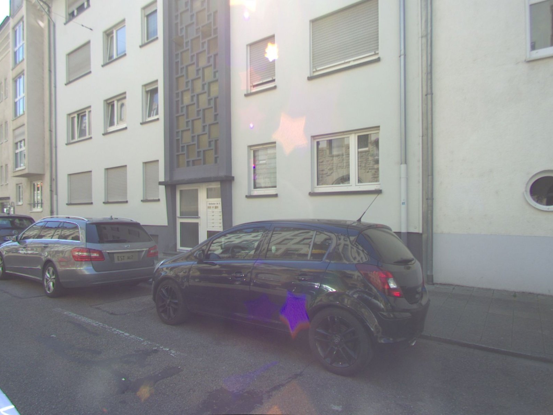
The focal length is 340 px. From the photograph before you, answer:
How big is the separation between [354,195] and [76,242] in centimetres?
572

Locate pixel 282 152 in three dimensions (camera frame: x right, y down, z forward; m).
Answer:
(0.14, -1.38, 8.99)

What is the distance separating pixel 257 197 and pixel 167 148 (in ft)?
13.1

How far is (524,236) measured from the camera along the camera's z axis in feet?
20.5

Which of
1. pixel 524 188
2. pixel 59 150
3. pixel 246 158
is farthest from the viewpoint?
pixel 59 150

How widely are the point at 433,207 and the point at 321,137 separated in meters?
3.00

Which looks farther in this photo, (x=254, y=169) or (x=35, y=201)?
(x=35, y=201)

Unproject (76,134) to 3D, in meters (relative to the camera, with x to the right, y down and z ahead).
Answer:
(-10.28, -3.63, 17.01)

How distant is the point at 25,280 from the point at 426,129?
9.45 meters

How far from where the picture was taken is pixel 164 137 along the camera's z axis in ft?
37.0

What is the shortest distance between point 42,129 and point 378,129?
17.5 meters

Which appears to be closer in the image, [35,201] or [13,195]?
[35,201]

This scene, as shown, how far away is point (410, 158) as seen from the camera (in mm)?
7248

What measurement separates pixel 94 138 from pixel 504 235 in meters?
14.6

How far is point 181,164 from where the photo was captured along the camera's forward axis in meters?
11.5

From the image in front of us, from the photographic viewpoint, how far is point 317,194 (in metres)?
8.40

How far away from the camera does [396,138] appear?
739 cm

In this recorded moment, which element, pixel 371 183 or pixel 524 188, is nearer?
pixel 524 188

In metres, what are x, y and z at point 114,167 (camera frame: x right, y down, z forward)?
(-6.49, -1.56, 13.43)

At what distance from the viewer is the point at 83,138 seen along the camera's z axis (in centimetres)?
1743

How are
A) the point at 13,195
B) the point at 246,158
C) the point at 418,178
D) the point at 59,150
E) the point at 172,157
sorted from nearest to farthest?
the point at 418,178, the point at 246,158, the point at 172,157, the point at 59,150, the point at 13,195

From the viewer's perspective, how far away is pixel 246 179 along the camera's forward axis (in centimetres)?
965

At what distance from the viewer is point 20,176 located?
17346 millimetres
